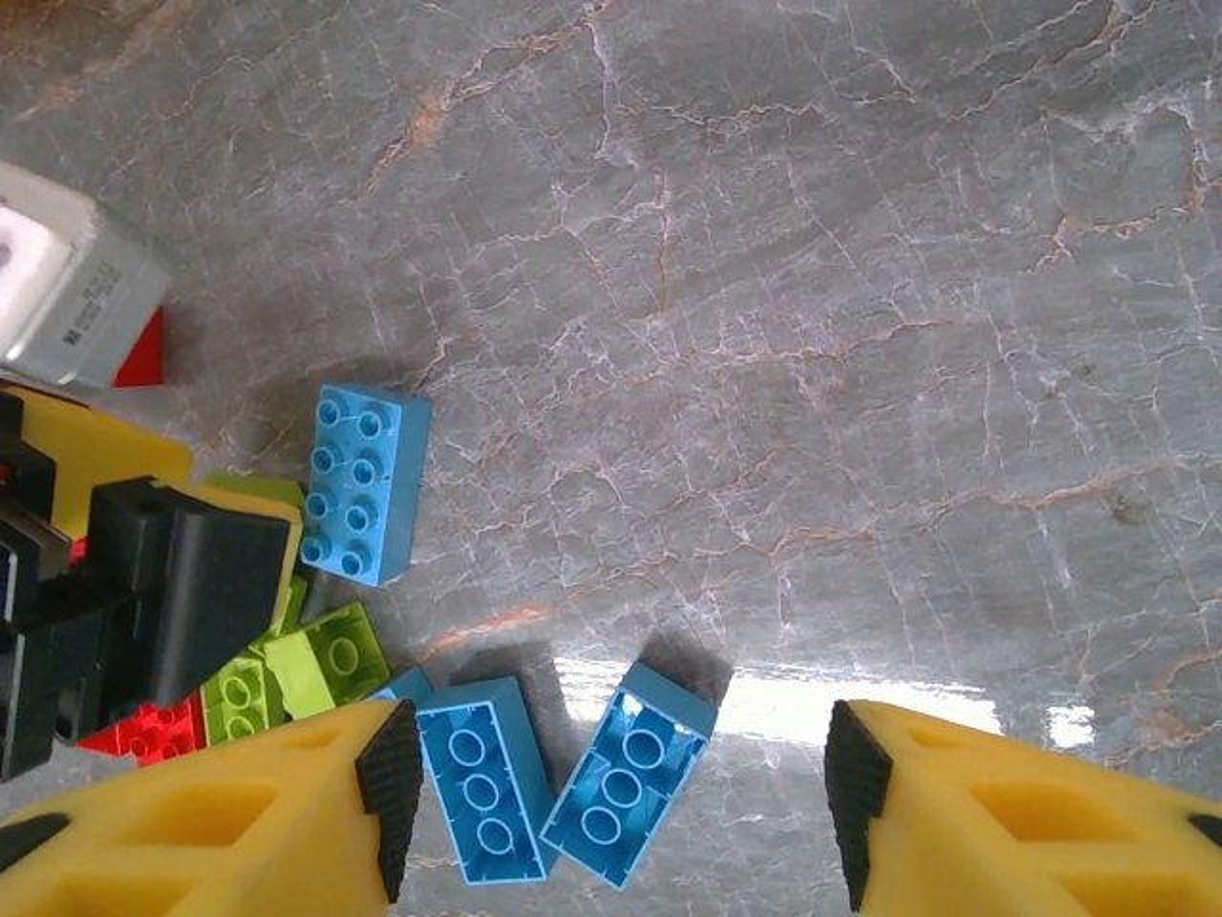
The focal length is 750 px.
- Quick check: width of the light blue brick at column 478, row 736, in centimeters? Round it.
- 4cm
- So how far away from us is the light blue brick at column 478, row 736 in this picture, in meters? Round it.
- 0.24m from the camera.
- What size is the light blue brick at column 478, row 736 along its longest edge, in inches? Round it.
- Around 3in long.
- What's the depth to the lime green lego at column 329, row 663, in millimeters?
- The depth is 256mm.
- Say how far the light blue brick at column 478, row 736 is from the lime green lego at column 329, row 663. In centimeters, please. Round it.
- Just about 6cm.
